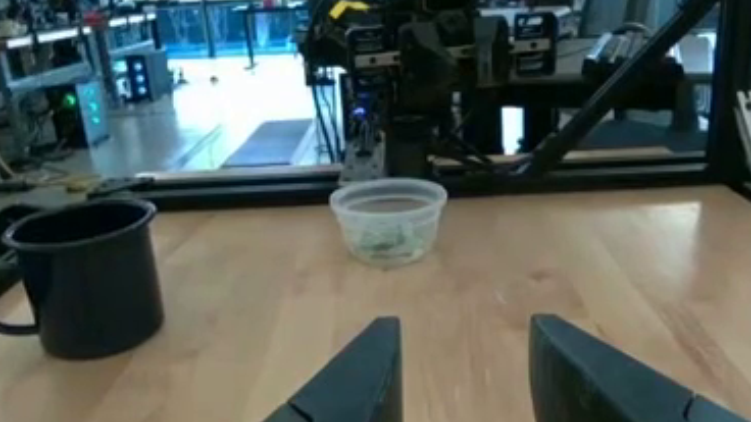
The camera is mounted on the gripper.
[request] How far off are the gripper fingertips from the dark mug?
[reply] 39.3 cm
